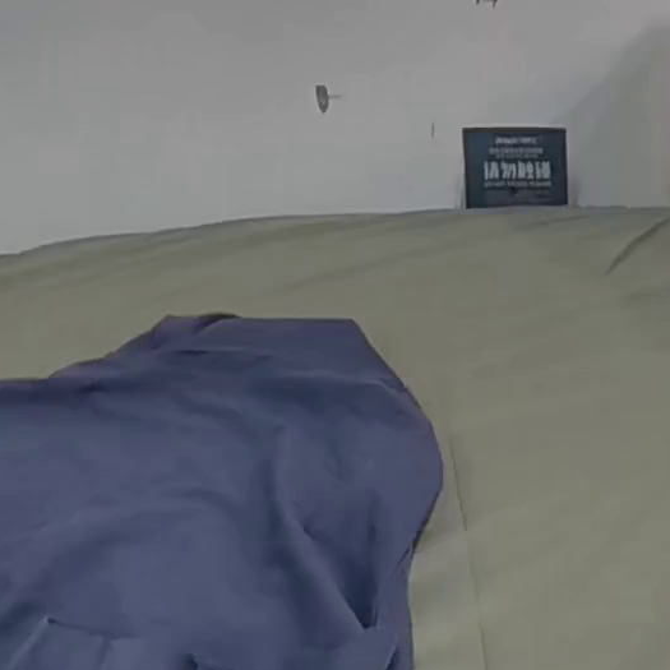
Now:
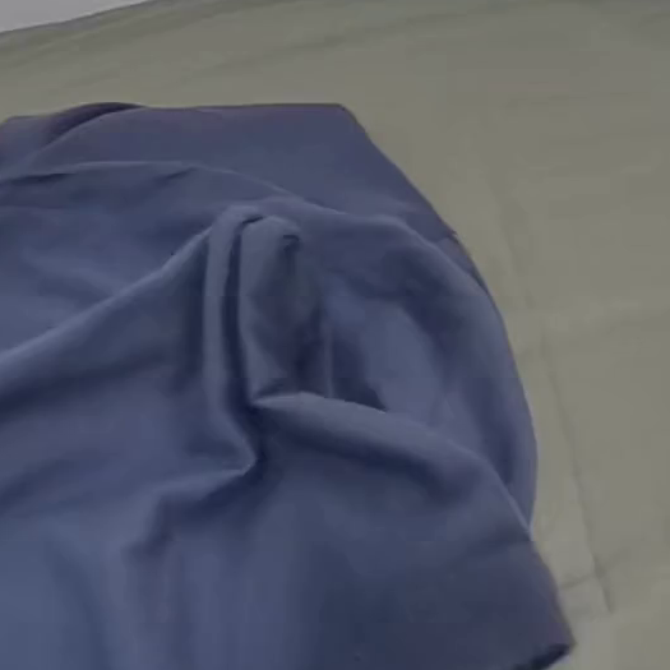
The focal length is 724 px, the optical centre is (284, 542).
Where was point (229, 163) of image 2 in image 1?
[295, 353]
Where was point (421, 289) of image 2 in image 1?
[391, 413]
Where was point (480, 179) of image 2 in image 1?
[430, 363]
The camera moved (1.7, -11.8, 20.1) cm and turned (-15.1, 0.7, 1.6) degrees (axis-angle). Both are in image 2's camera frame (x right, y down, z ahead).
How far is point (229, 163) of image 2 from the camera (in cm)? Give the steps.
Same point in image 1: (295, 353)
Lens distortion: too large to triangulate
Estimated depth ≈ 24.2 cm
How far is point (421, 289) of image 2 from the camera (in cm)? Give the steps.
Same point in image 1: (391, 413)
Lens distortion: too large to triangulate
Estimated depth ≈ 19.5 cm
